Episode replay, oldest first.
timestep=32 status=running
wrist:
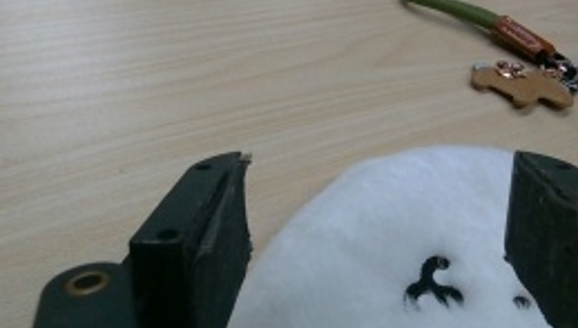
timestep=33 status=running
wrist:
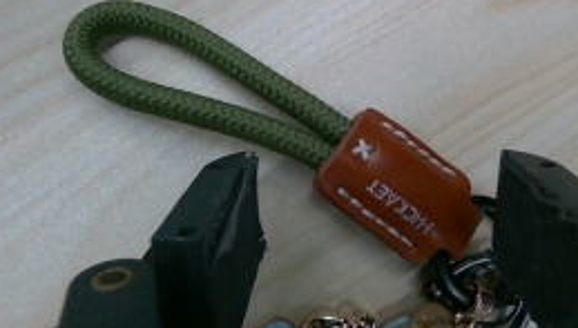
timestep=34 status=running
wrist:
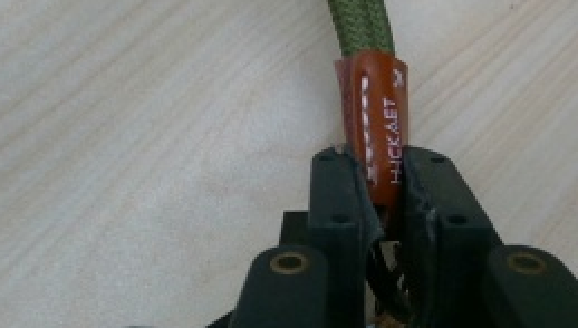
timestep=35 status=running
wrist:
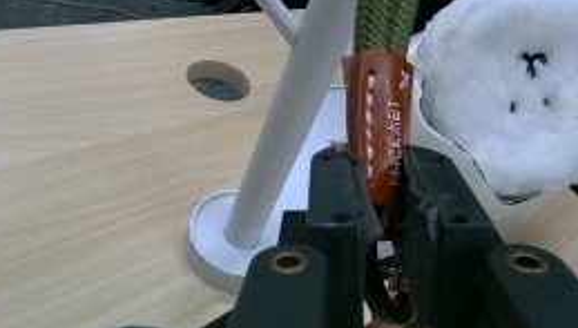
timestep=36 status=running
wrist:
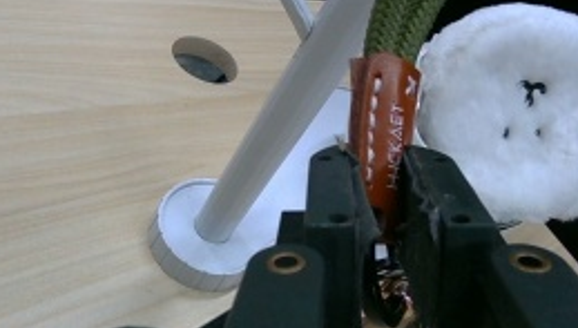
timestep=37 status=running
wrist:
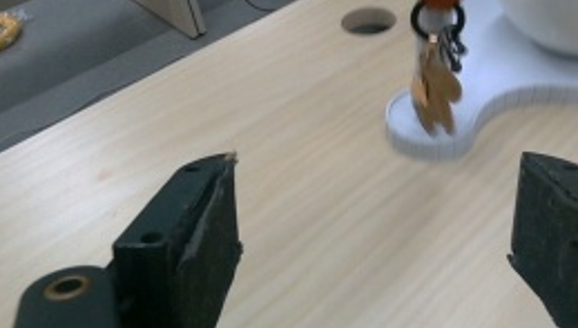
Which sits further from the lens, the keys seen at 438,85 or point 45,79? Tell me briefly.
Point 45,79, I'd say.
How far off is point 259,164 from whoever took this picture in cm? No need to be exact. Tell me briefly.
Point 259,164 sits about 32 cm away.
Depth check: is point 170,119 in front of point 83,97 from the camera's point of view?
Yes
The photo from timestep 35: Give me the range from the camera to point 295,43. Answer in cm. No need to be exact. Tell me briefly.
Approximately 18 cm.
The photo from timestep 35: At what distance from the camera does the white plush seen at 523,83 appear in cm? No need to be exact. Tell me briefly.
Looks like 27 cm.
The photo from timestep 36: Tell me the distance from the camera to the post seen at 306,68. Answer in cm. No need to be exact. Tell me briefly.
17 cm or so.
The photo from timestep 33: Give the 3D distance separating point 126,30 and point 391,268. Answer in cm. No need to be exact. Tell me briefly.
That's roughly 8 cm.
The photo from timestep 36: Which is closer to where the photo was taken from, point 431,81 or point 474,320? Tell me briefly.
It looks like point 474,320 is nearer.
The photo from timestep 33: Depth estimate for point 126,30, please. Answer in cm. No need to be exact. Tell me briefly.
Somewhere near 12 cm.
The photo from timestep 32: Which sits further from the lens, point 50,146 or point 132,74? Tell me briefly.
Point 132,74 is deeper.
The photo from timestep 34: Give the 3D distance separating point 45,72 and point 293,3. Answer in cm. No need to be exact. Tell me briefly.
Just about 7 cm.
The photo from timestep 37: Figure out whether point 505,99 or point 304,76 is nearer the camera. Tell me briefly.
That would be point 505,99.
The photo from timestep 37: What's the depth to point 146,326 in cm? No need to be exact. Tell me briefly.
Close to 7 cm.
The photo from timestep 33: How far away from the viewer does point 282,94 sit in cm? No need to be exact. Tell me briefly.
Estimated at 11 cm.
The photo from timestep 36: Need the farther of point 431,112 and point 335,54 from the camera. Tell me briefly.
Farther: point 431,112
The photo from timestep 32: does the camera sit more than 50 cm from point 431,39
No
